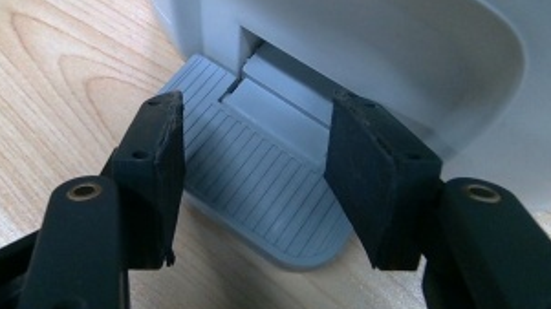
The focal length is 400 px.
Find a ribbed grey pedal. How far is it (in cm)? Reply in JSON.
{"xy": [255, 185], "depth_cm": 9.9}
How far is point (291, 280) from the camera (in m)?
0.104
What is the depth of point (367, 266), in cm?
10.7
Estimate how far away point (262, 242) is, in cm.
9.3
